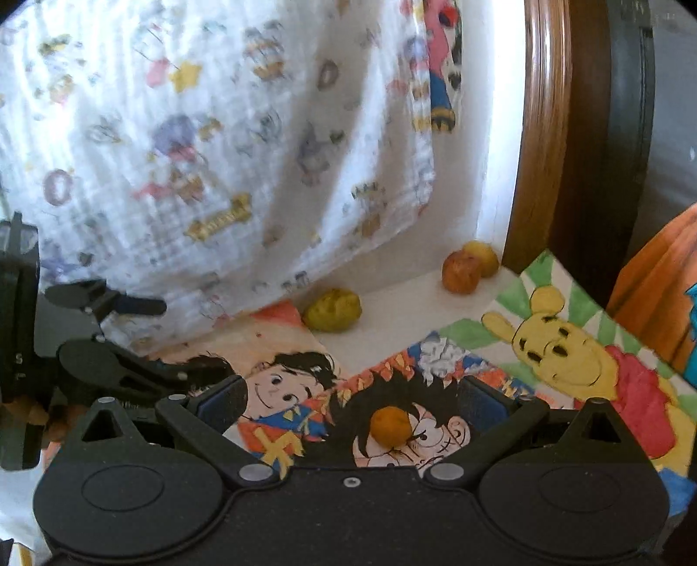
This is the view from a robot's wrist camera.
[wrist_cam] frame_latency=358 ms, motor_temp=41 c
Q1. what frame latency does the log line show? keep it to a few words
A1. 358 ms

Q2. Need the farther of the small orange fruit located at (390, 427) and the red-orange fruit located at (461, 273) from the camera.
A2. The red-orange fruit.

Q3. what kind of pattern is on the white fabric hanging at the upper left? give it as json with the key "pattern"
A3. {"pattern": "small colorful cartoon characters"}

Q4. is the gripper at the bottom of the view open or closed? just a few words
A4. open, jaws spread apart

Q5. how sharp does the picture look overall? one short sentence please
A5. it's a bit soft and grainy, but the main things are still easy to make out.

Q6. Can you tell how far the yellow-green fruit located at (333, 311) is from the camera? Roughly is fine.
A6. 38 cm.

